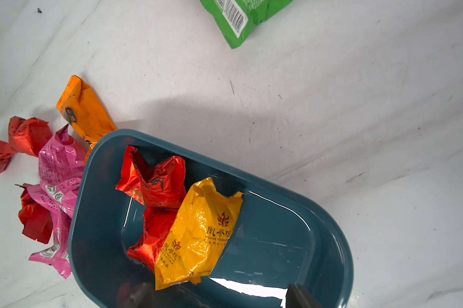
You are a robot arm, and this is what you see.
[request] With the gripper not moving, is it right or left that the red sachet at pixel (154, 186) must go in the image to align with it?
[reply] right
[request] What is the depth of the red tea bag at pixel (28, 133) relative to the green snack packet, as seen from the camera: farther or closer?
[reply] farther
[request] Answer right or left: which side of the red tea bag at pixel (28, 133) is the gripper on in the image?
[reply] right
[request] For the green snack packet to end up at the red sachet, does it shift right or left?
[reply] left
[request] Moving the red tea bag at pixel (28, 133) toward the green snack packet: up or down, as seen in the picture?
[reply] up
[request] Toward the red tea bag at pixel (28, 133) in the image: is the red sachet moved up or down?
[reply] up
